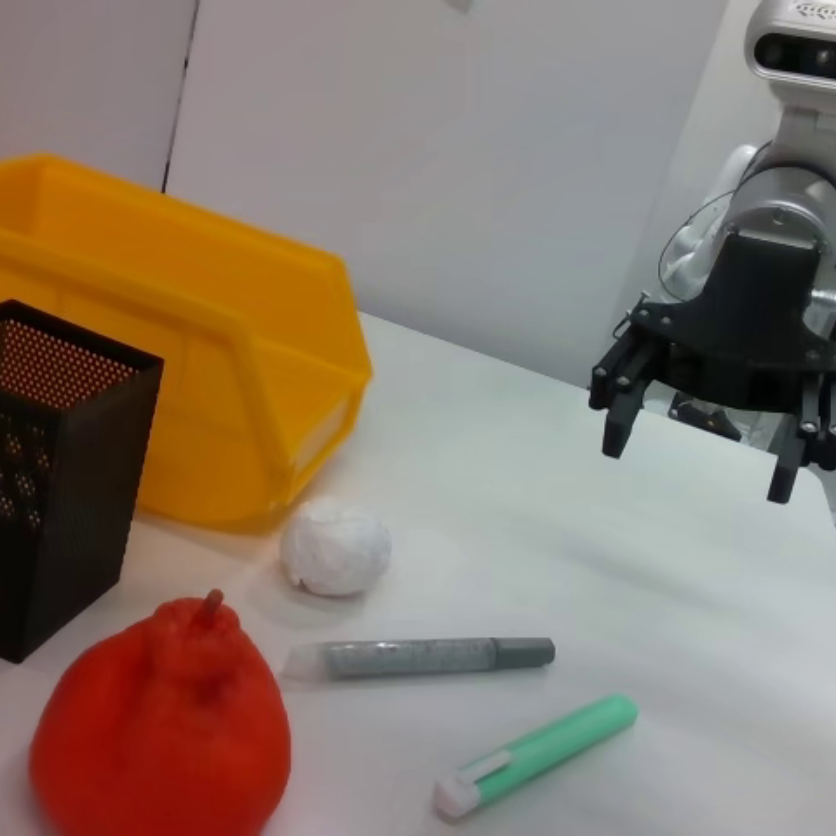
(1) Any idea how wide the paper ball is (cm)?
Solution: ~5.1 centimetres.
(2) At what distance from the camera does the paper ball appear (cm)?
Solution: ~48.6 centimetres.
